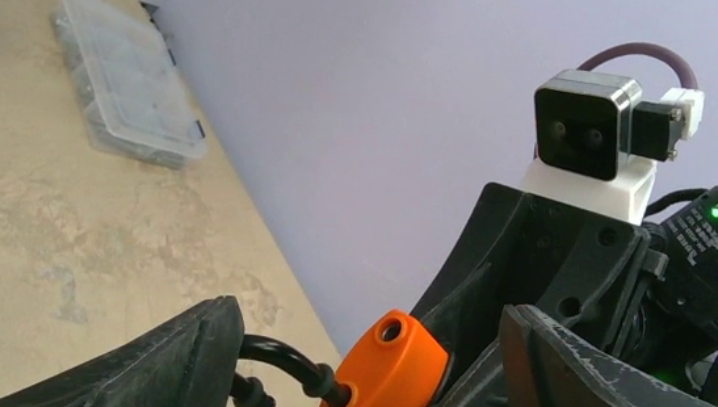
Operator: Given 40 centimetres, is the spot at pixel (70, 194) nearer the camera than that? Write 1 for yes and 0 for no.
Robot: 0
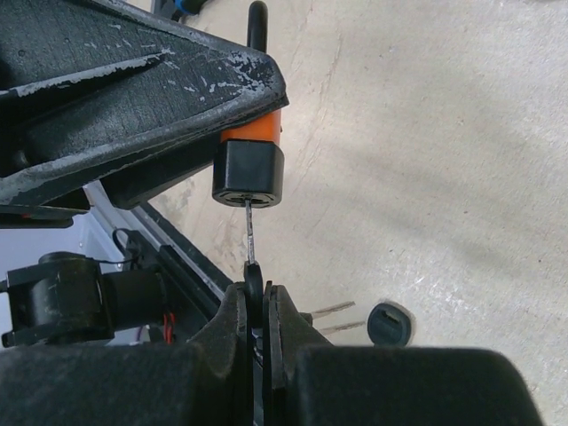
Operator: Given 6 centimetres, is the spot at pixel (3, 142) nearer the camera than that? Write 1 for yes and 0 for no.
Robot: 0
